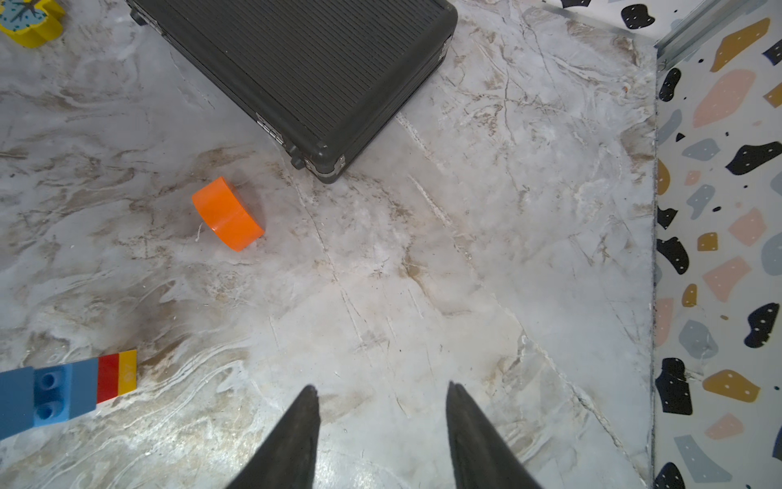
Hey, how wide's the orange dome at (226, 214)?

Maybe 0.032m.

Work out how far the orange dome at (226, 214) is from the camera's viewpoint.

The orange dome at (226, 214) sits about 0.243m away.

